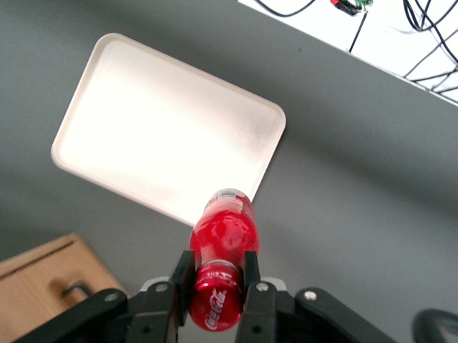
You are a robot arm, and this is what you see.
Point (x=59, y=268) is 79 mm above the table.
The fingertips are 357 mm off the table.
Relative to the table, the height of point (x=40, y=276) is 113 mm.
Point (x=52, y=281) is 103 mm above the table.
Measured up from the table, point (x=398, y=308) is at 0 mm.
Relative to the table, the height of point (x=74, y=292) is 92 mm.
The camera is 511 mm above the table.
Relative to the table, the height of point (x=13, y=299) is 161 mm.
